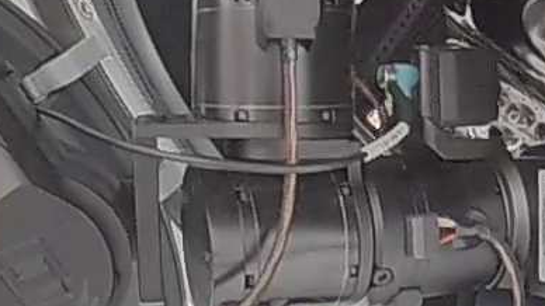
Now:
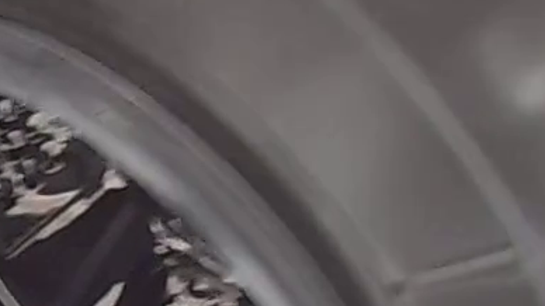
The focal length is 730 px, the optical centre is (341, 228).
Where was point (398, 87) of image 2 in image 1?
out of view
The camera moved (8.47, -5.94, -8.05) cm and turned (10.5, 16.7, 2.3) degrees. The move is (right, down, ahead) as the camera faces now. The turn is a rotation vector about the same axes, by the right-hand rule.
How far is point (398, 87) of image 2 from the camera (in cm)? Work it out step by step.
In image 1: out of view, so can't triangulate
Estimated depth: about 15.7 cm
